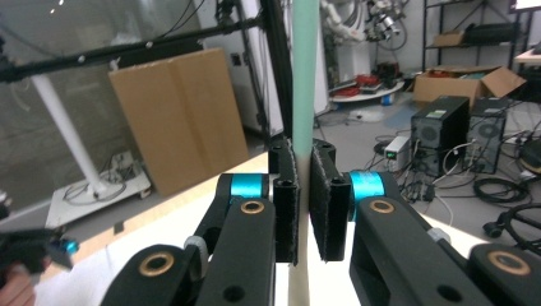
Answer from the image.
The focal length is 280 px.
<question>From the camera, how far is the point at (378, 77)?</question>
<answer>Roughly 280.6 cm.</answer>
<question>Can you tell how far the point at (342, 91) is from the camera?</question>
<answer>Looks like 285.2 cm.</answer>
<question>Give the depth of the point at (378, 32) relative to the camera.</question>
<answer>Roughly 267.9 cm from the viewpoint.</answer>
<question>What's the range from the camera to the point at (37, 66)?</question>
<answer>Around 81.2 cm.</answer>
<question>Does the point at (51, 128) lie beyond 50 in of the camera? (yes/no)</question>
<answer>Yes.</answer>
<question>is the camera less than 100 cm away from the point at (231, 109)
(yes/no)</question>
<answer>No.</answer>
